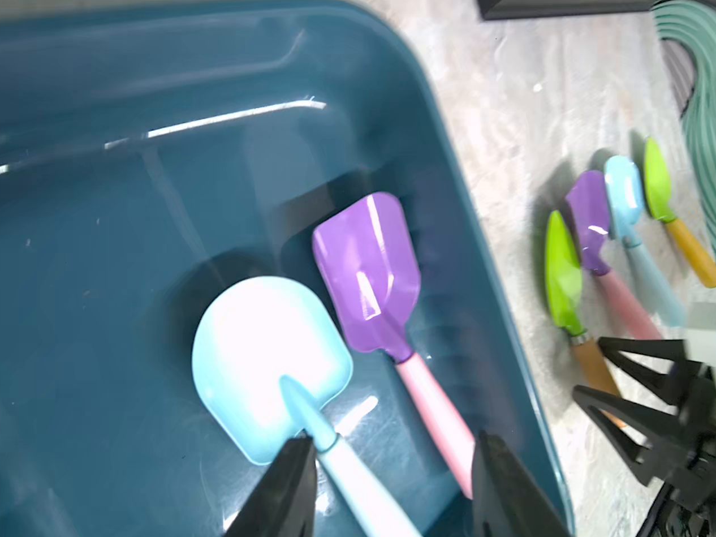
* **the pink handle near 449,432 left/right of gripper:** right
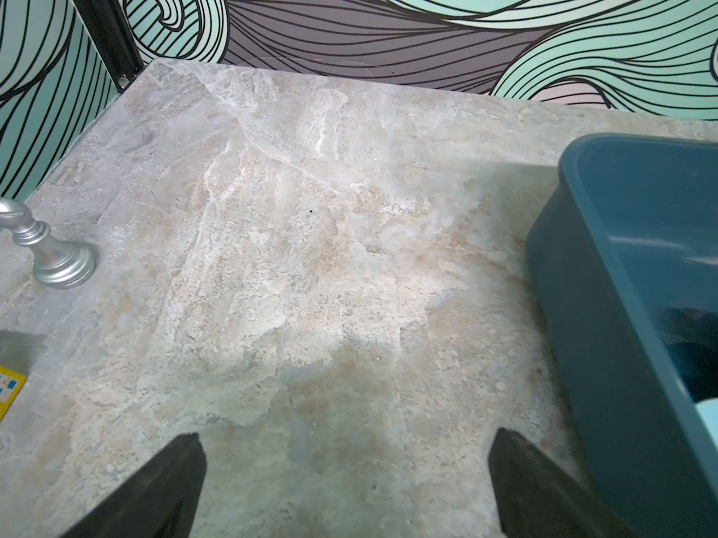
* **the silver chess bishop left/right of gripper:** left
